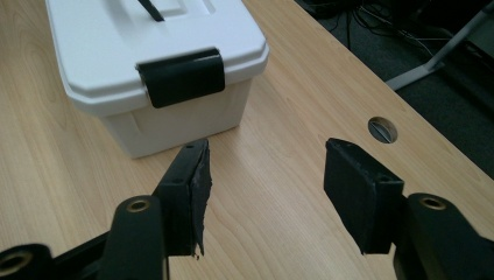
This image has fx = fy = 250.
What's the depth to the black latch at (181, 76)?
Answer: Looks like 8.2 in.
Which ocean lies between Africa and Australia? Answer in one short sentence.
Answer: The Indian Ocean lies between Africa and Australia.
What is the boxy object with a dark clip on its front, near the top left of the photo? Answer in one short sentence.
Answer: It is a plastic storage box with a lid.
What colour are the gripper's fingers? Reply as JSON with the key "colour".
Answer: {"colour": "black"}
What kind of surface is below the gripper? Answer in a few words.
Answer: A light wood-effect desktop
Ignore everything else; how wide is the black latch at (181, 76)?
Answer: Something like 1.4 in.
